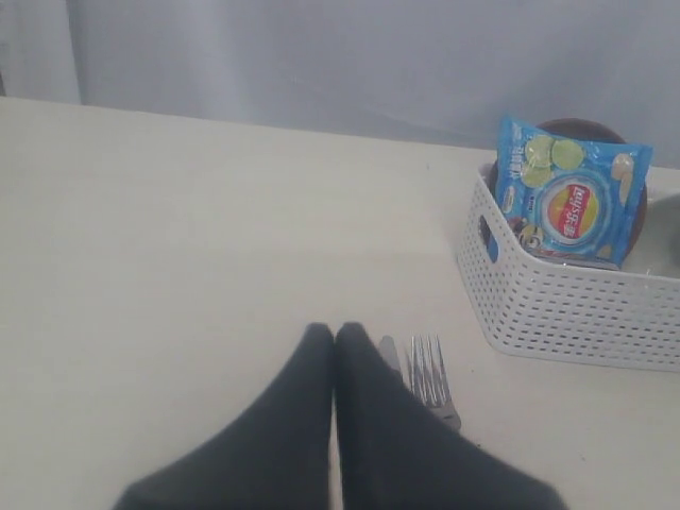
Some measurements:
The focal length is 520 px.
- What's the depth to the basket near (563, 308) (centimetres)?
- 36.4 centimetres
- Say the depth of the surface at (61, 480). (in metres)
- 0.272 metres
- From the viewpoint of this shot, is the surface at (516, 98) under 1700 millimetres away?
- yes
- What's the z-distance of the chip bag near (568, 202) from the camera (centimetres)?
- 41.2 centimetres
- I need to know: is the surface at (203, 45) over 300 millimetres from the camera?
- yes
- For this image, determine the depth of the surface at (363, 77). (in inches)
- 29.5 inches
